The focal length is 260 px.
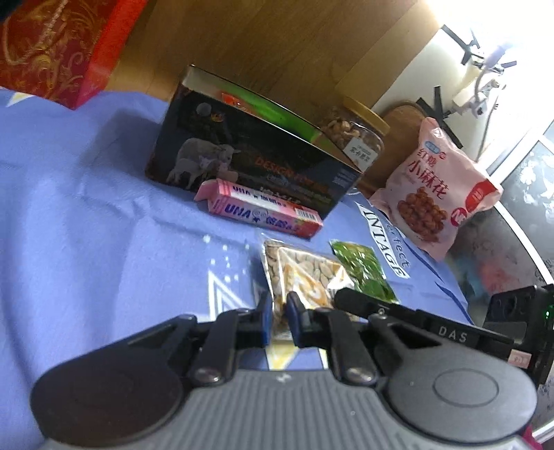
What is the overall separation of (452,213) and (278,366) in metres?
0.47

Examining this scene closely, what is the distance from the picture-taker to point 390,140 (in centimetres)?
45.7

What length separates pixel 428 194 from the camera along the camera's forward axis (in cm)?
44.8

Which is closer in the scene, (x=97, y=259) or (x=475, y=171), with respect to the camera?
(x=97, y=259)

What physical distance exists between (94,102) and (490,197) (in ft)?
2.28

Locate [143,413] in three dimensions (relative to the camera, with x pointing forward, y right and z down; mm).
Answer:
(41, -31, 39)

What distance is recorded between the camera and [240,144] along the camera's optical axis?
0.648 feet

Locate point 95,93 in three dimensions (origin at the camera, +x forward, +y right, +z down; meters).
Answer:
(0.221, -0.232, -0.180)

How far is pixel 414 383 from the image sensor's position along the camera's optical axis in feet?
0.17

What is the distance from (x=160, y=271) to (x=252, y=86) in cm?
32.7

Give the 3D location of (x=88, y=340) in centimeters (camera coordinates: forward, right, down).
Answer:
(9.1, -9.3, 4.9)

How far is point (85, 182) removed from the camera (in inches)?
5.64

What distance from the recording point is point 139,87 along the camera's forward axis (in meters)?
0.28

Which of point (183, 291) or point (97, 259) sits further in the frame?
point (183, 291)

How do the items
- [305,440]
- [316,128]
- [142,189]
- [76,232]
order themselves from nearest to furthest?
[305,440], [76,232], [142,189], [316,128]

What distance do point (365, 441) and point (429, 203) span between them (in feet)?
1.67

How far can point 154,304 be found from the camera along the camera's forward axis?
0.13 m

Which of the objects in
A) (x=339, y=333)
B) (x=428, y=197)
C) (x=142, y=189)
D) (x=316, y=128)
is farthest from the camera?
(x=428, y=197)

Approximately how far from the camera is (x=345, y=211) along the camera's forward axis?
390mm

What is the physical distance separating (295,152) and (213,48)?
0.763 ft

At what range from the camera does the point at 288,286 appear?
0.18m

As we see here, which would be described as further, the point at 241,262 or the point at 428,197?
the point at 428,197

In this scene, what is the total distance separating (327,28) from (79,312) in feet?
1.42
